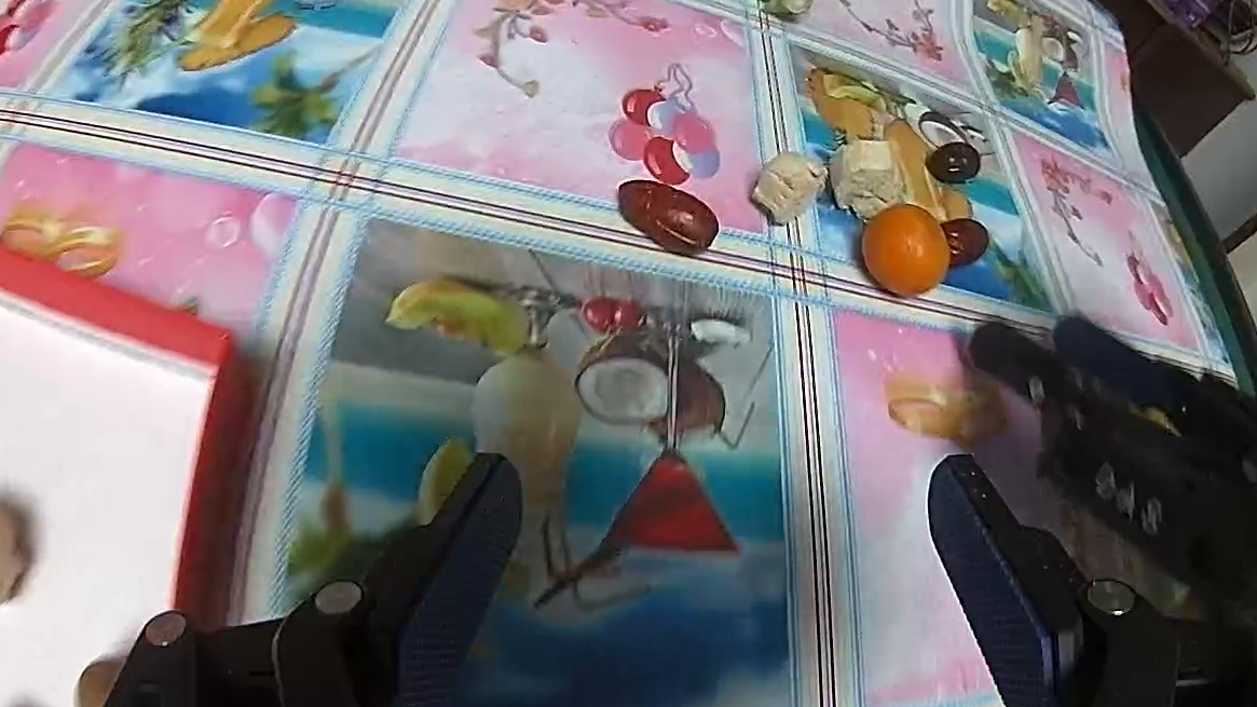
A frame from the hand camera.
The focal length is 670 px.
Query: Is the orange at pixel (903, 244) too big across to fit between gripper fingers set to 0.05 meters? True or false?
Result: false
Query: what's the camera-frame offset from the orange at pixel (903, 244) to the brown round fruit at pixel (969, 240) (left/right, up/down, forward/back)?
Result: right 0.034 meters / up 0.004 meters / forward 0.029 meters
